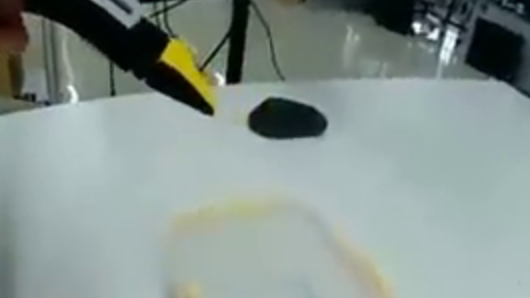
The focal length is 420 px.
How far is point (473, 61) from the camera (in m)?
3.41
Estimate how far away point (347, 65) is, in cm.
310.2
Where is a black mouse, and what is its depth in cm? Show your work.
Pixel: (277, 117)
Opposite edges: (251, 114), (324, 126)
Span in pixels = √((324 − 251)² + (126 − 114)²) = 74 px
Real span ≈ 9.5 cm
Depth = focal length × real span / span in pixels = 420 × 9.5 / 74 = 53.9 cm
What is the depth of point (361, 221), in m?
0.40
